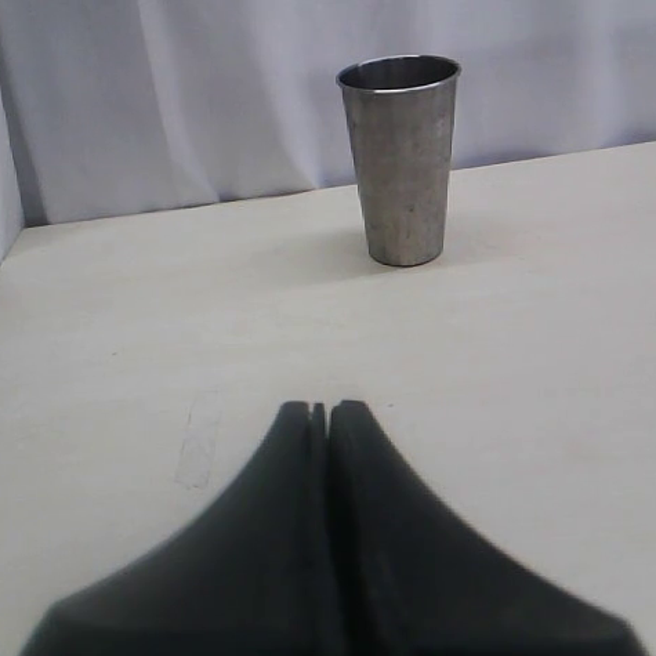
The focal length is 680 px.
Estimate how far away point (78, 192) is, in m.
0.66
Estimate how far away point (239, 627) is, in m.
0.05
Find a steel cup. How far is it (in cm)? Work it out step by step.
Position in the image: (403, 166)
Opposite edges: (395, 55), (433, 260)
Apparent size = √((433 − 395)² + (260 − 55)²) = 208 px
Real size ≈ 16.1 cm
Distance = focal length × real size ÷ apparent size = 680 × 16.1 ÷ 208 = 52.6 cm
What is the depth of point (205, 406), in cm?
42.2
